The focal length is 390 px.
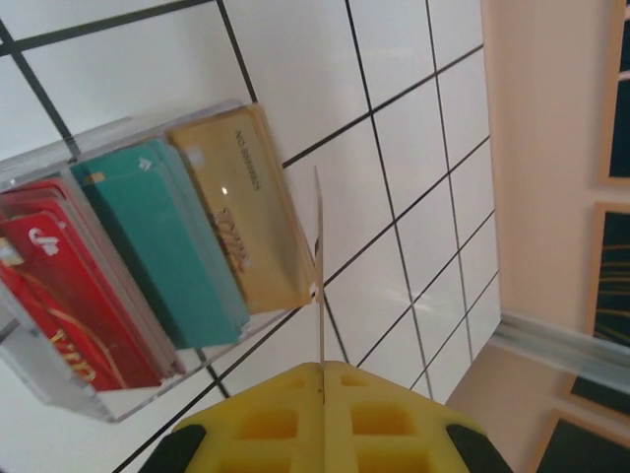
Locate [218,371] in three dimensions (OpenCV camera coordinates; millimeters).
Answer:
(-61, 83, 245)

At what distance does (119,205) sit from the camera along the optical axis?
13.9 centimetres

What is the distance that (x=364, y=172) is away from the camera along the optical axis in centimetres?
30.9

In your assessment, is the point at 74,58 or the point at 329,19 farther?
the point at 329,19

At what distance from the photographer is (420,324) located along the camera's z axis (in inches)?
16.54

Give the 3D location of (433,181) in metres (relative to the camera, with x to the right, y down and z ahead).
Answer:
(0.118, -0.058, 0.384)

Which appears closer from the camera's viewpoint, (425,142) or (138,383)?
(138,383)

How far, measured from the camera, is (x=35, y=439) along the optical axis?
0.591 feet

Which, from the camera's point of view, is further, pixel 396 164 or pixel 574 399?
pixel 574 399

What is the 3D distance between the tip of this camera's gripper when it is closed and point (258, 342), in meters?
0.180

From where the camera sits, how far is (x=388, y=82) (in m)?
0.310

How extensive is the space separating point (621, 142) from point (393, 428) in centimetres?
47.1

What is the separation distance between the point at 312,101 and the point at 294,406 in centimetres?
22.6

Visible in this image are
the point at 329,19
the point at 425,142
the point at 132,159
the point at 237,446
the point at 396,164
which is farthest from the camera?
the point at 425,142

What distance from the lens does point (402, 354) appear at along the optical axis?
40.5cm

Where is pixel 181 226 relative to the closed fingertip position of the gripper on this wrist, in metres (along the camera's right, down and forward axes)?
(-0.052, -0.040, 0.052)

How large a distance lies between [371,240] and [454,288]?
18.5cm

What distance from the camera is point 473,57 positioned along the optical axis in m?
0.395

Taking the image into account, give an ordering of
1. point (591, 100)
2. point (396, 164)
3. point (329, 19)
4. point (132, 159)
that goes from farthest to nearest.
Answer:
point (591, 100) > point (396, 164) > point (329, 19) > point (132, 159)

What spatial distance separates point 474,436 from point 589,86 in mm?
457

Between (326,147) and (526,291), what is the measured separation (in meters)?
0.449

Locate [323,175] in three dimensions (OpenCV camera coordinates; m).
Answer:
(0.006, -0.046, 0.278)

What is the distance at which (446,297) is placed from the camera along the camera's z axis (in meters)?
0.452

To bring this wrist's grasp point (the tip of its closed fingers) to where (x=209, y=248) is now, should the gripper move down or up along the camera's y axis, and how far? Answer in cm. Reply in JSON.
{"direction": "up", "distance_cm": 3.1}

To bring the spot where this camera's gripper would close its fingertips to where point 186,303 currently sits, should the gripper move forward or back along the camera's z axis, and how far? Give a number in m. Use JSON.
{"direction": "forward", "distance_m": 0.068}

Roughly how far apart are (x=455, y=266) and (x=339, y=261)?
204 millimetres

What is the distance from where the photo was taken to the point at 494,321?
0.580 m
